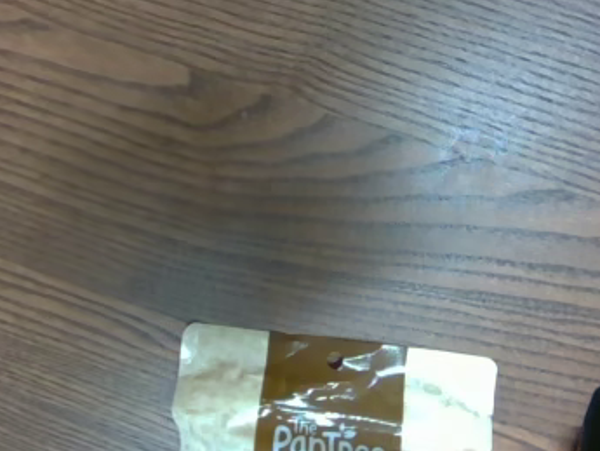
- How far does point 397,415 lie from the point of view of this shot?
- Estimated at 276 mm.
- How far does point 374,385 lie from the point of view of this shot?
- Estimated at 280 mm.
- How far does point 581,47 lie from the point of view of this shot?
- Estimated at 254 mm.
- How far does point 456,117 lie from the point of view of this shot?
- Estimated at 263 mm.
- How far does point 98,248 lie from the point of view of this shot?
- Estimated at 284 mm.
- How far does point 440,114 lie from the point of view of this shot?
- Estimated at 263 mm.
